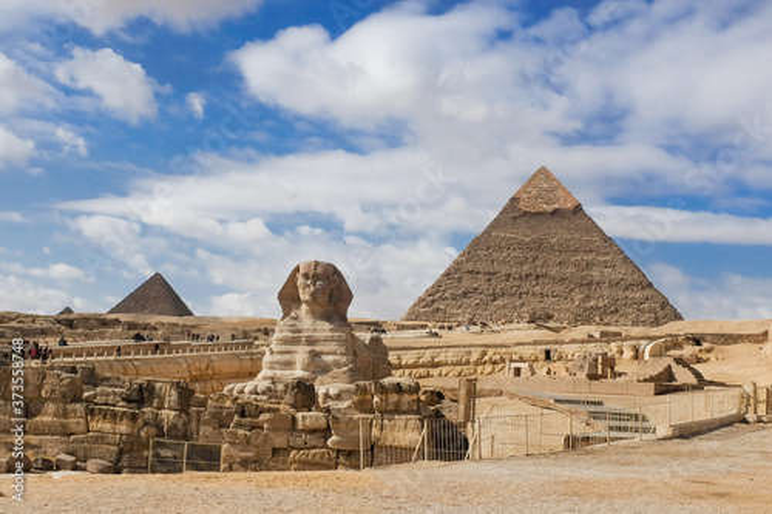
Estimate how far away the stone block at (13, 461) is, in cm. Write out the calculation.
Edge pixels: (6, 464), (32, 464)
Physical size ~ 22.4 cm
Size in the image = 32 - 6 = 26 px
Focal length ~ 960 px
Depth = focal length * physical size / size in the image = 960 * 22.4 / 26 = 827.1 cm
